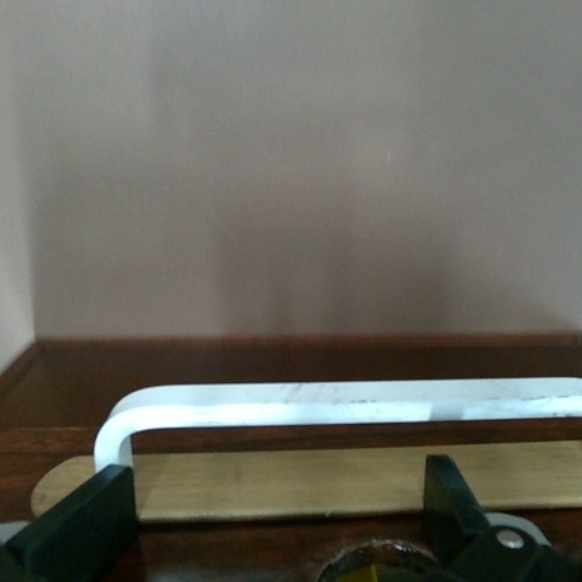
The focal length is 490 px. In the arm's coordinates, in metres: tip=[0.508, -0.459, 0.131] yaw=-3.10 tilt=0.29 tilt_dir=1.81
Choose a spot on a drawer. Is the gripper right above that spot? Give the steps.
Drawer: pixel (361, 480)
Where the gripper would land: (278, 481)
Gap right in the picture ≈ 0.027 m
Gap up in the picture ≈ 0.007 m
Picture right, in the arm's axes = (cos(yaw), sin(yaw)) = (cos(-3.10), sin(-3.10)) = (-0.999, -0.042)
Picture up, in the arm's axes = (-sin(yaw), cos(yaw)) = (0.042, -0.999)
Move = gap right × picture right + gap up × picture up = 0.027 × (-0.999, -0.042) + 0.007 × (0.042, -0.999) = (-0.027, -0.008) m
Target = tip + move = (0.508, -0.459) + (-0.027, -0.008) = (0.481, -0.467) m
Length of the move = √((-0.027)² + (-0.008)²) = 0.028 m
Lined up (within 0.02 m)? 0.028 ≥ 0.02, so no
